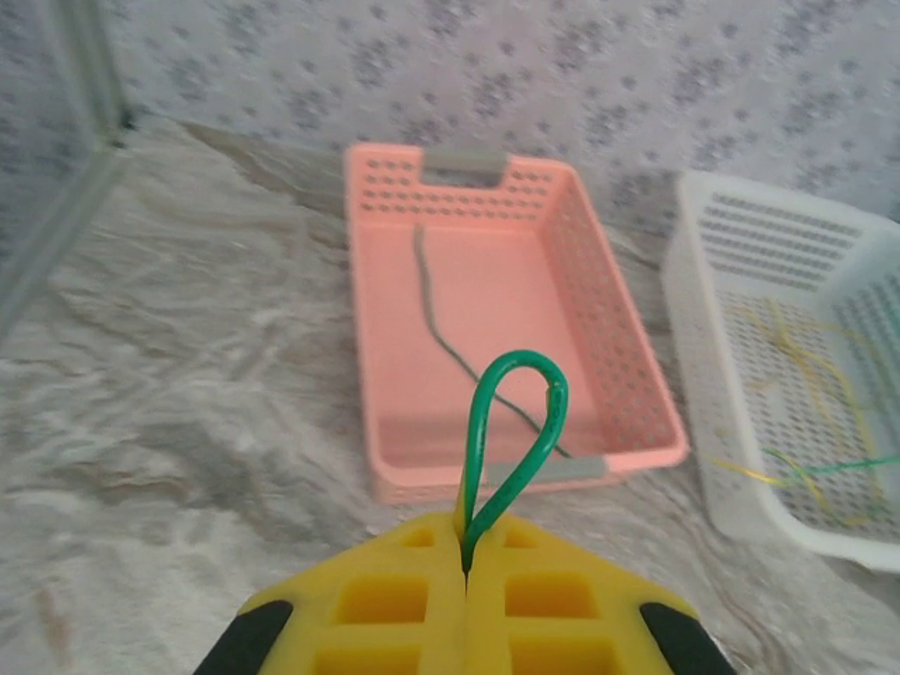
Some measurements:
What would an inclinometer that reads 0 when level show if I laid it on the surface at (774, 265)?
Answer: 77°
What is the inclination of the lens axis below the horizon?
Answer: 53°
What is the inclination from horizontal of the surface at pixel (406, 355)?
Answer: 0°
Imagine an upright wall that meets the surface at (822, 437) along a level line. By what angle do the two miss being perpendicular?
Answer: 0°
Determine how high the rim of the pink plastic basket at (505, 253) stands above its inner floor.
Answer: 3.2 inches
